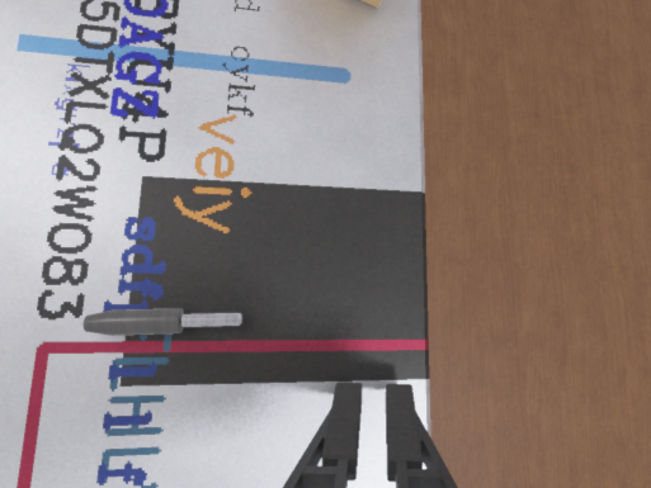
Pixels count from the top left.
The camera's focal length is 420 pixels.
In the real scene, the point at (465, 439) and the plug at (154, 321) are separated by 932mm, point to point.
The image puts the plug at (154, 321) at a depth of 131mm.
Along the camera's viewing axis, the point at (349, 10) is 165mm out.
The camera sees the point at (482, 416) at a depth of 898mm.
